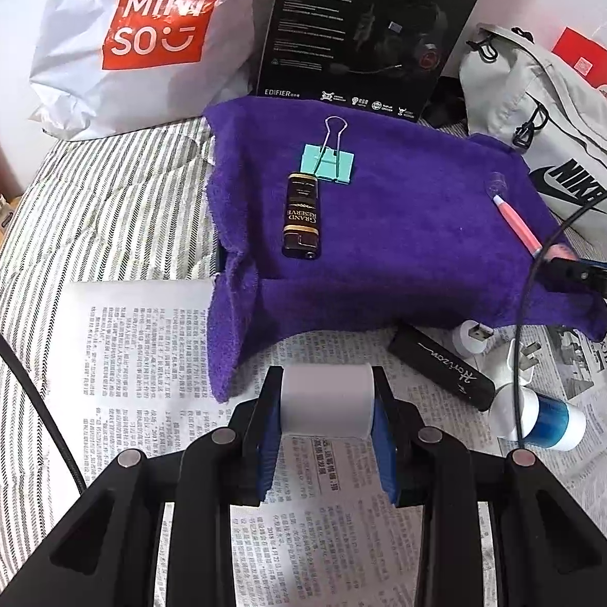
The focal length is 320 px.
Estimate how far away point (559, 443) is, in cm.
15.1
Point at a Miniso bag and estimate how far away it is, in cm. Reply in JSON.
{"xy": [131, 57], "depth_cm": 15.9}
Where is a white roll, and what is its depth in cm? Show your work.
Position in the image: (325, 401)
Opposite edges: (280, 400), (373, 402)
Span in pixels = sqrt((373 - 280)^2 + (402 - 400)^2) = 93 px
True span ≈ 3.1 cm
Depth = focal length * true span / span in pixels = 320 * 3.1 / 93 = 10.7 cm
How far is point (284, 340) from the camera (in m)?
0.176
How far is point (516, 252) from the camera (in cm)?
26.9
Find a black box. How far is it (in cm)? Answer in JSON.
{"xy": [382, 36], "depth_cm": 24.9}
